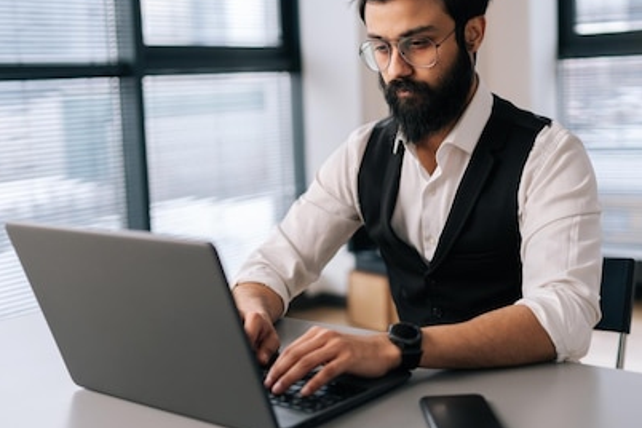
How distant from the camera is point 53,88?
3544mm

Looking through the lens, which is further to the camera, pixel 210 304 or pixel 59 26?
pixel 59 26

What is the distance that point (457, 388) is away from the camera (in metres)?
1.36

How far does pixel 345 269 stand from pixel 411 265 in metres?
2.84

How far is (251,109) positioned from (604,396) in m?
3.37

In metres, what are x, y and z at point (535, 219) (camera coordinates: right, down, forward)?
(0.38, 0.01, 1.65)

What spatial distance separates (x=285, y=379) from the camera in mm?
1306

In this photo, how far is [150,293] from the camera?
1.20 m

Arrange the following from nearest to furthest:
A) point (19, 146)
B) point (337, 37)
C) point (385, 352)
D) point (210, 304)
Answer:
1. point (210, 304)
2. point (385, 352)
3. point (19, 146)
4. point (337, 37)

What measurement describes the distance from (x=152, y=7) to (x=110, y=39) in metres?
0.28

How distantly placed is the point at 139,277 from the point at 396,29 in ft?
2.52

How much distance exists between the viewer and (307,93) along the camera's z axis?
4.72 meters

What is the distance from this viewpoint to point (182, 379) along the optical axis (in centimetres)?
126

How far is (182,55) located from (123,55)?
1.11ft

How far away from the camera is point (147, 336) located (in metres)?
1.25

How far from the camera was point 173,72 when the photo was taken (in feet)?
13.3

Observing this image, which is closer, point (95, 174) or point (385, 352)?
point (385, 352)

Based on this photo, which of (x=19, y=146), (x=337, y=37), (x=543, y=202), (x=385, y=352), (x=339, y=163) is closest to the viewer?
(x=385, y=352)

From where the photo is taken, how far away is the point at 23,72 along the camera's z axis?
3403mm

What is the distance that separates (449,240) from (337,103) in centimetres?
288

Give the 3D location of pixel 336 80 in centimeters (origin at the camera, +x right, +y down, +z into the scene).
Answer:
(7, -64, 455)

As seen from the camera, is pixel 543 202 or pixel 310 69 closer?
pixel 543 202

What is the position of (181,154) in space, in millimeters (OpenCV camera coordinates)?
(-609, -262, 4145)
